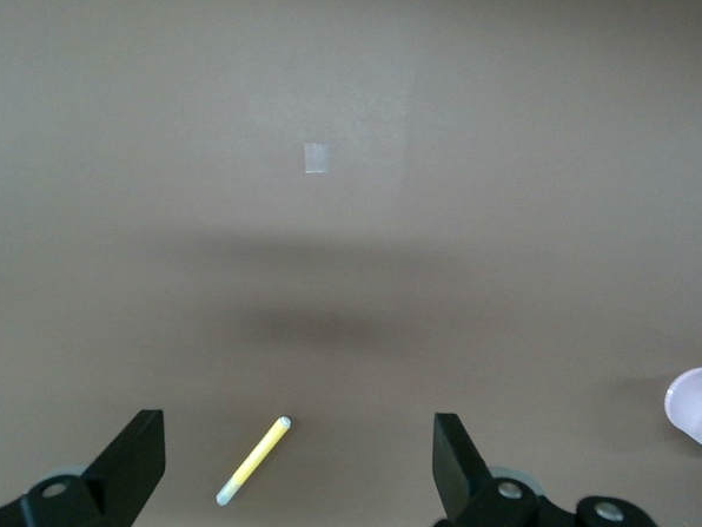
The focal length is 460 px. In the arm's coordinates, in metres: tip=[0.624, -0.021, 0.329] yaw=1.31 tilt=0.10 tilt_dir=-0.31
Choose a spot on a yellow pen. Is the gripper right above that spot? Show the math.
Yellow pen: pixel (253, 460)
Where the gripper would land: (320, 249)
Error right in the image ≈ -0.082 m
Error up in the image ≈ -0.238 m
Image right, in the arm's axes = (cos(yaw), sin(yaw)) = (cos(1.31), sin(1.31)) = (0.258, 0.966)
Image up, in the arm's axes = (-sin(yaw), cos(yaw)) = (-0.966, 0.258)
Move = error right · image right + error up · image up = -0.082 · (0.258, 0.966) + (-0.238) · (-0.966, 0.258) = (0.209, -0.141) m
New position = tip + move = (0.624, -0.021) + (0.209, -0.141) = (0.833, -0.162) m
Distance to move = √(0.209² + (-0.141)²) = 0.252 m
Lined up (within 0.02 m)? 0.252 ≥ 0.02, so no
